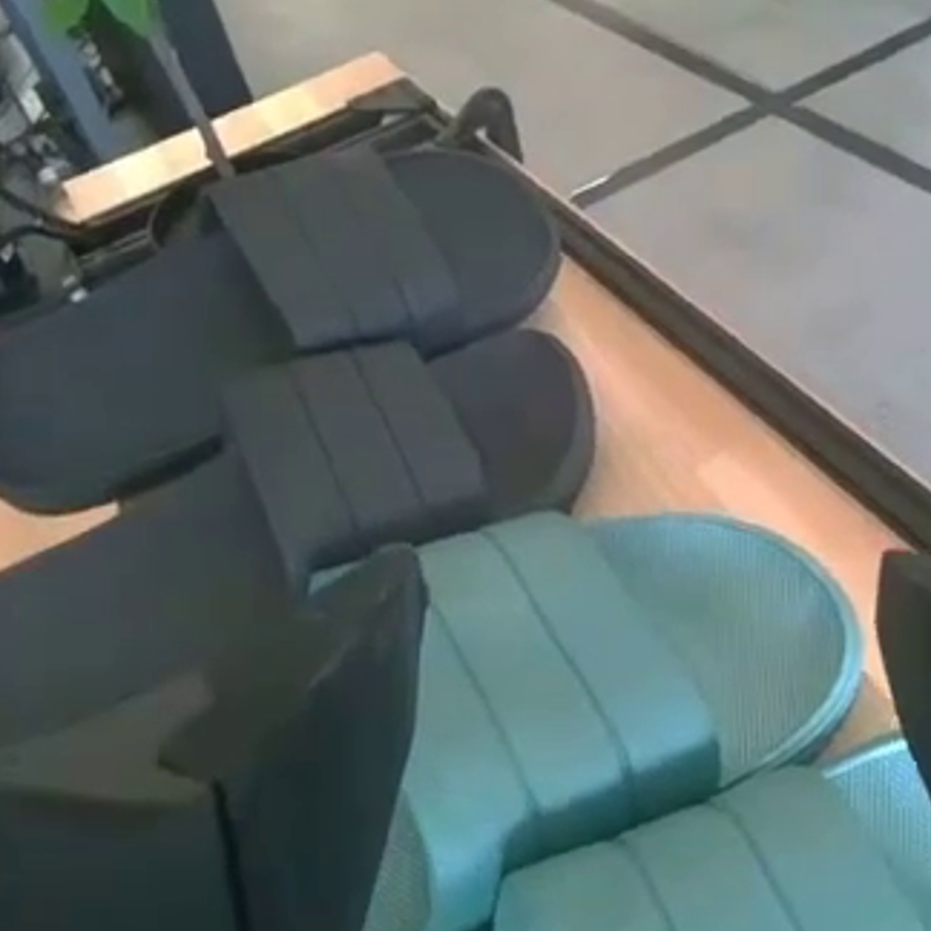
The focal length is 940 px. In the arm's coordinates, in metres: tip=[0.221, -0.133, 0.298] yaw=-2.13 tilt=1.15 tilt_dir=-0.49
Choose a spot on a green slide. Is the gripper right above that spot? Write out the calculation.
Green slide: at (601, 653)
Going straight down, the gripper lands at: (701, 921)
Gap right in the image ≈ -0.018 m
Gap up in the image ≈ 0.063 m
Image right, in the arm's axes = (cos(yaw), sin(yaw)) = (cos(-2.13), sin(-2.13)) = (-0.531, -0.848)
Image up, in the arm's axes = (-sin(yaw), cos(yaw)) = (0.848, -0.531)
Move = gap right * image right + gap up * image up = -0.018 * (-0.531, -0.848) + 0.063 * (0.848, -0.531) = (0.063, -0.018) m
Goal = tip + move = (0.221, -0.133) + (0.063, -0.018) = (0.284, -0.151) m
Length of the move = sqrt(0.063^2 + (-0.018)^2) = 0.066 m
Lined up (within 0.02 m)? 0.066 >= 0.02, so no
